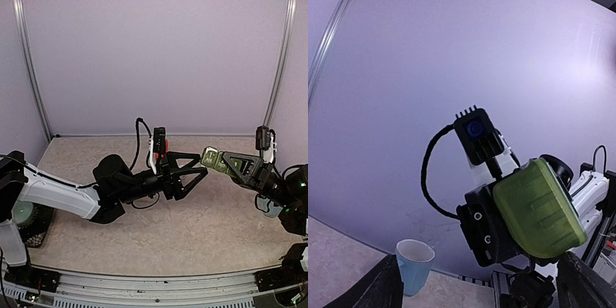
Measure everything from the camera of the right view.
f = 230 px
Measured from the camera, the pale blue mug at (414, 264) is 39.9 centimetres away.
The camera sees the strip at (539, 208) at a depth of 8.2 centimetres.
The estimated depth of the point at (350, 12) from the camera is 59.2 centimetres.
distance from the strip at (539, 208) to the point at (402, 178) is roughly 57.7 centimetres
For the point at (589, 151) versus the point at (468, 212), the deeper object is the point at (589, 151).
The distance between the lens and the point at (377, 184) is 62.9 centimetres.
As far as I can tell, the point at (402, 178) is 62.2 centimetres from the camera.
